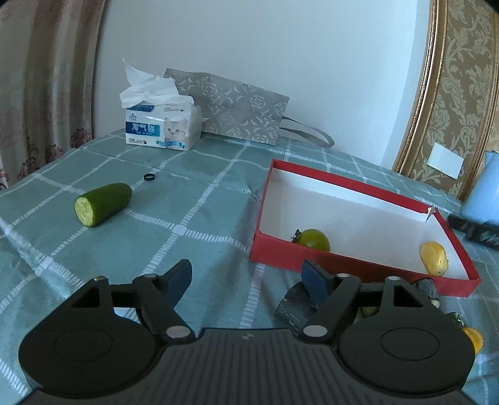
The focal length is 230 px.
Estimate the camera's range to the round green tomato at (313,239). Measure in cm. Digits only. 20.3
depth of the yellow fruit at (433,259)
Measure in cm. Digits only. 22.9
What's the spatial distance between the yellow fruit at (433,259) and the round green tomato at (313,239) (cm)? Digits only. 19.2
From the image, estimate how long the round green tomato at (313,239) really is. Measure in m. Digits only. 0.034
